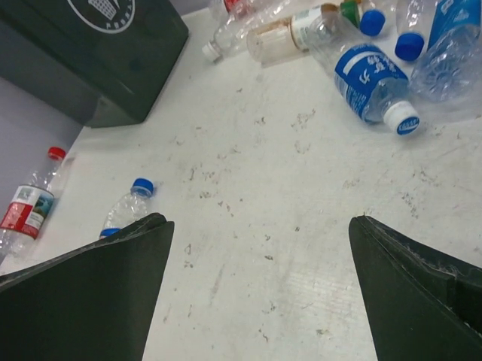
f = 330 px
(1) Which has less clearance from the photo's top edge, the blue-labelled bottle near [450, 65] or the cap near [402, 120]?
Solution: the blue-labelled bottle
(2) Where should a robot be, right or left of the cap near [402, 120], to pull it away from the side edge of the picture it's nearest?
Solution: left
